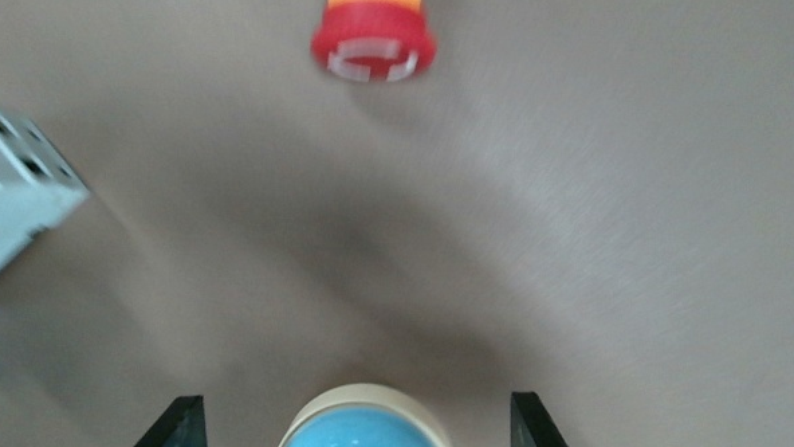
What vertical offset, in the gripper frame, lies between the breaker near (20, 188) and the gripper's approach axis? No need to be exact.
Up 7 centimeters.

Exercise: find the lateral displacement from the fingertips to the breaker near (20, 188). No need to be exact.
Left 10 centimeters.

